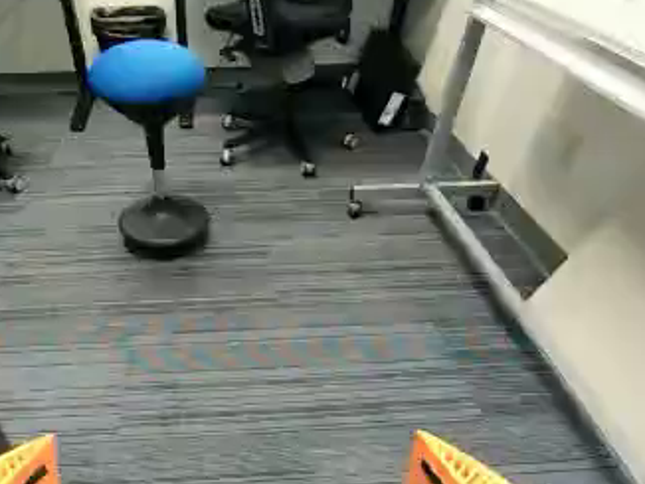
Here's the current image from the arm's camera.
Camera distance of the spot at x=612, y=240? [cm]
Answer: 132.9 centimeters
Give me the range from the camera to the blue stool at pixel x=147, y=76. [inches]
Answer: 49.7 inches
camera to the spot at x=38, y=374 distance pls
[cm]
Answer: 109.4 centimeters
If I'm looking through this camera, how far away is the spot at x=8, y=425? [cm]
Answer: 95.2 centimeters
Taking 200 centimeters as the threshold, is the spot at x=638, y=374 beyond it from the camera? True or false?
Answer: False
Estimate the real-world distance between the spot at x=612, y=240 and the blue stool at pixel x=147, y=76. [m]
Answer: 1.228 meters
